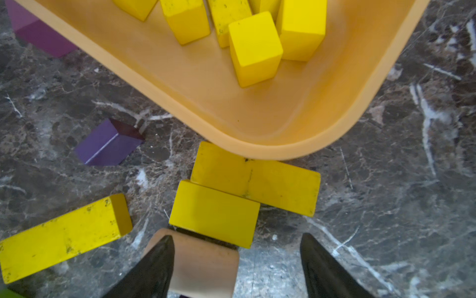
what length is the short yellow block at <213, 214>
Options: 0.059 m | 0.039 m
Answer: 0.059 m
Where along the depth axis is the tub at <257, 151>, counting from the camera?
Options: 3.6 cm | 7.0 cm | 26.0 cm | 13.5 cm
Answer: 7.0 cm
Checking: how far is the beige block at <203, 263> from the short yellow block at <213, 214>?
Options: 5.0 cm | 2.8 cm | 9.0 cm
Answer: 2.8 cm
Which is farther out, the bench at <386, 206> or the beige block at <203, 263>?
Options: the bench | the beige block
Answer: the bench
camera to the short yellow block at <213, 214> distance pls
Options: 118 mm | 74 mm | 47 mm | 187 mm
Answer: 118 mm
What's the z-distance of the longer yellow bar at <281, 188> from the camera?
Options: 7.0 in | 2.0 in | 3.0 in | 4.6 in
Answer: 4.6 in
